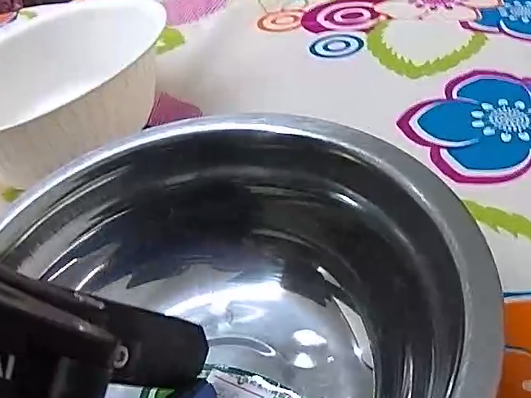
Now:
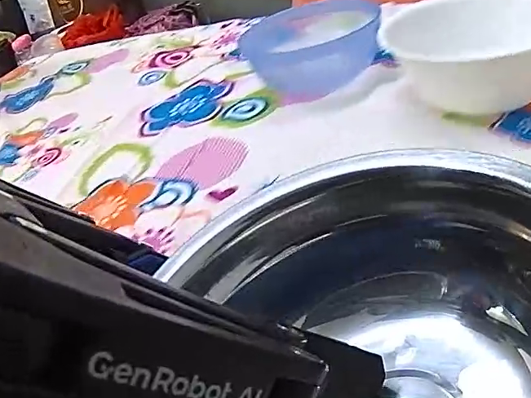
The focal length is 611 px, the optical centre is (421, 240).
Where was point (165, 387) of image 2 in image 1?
on the gripper
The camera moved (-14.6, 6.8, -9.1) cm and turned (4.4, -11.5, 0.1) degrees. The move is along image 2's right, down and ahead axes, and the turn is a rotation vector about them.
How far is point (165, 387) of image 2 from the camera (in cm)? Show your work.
In image 1: it moves with the camera, so can't triangulate
Depth by eye ~ 7.8 cm
